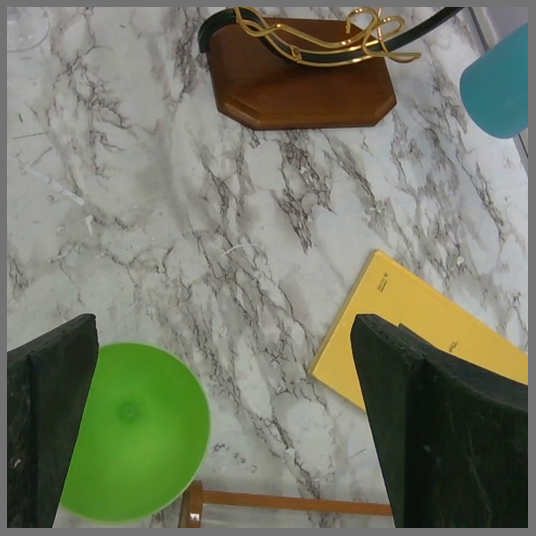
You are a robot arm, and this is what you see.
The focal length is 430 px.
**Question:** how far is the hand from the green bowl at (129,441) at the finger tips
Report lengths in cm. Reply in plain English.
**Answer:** The fingertips are 17.8 cm from the green bowl at (129,441).

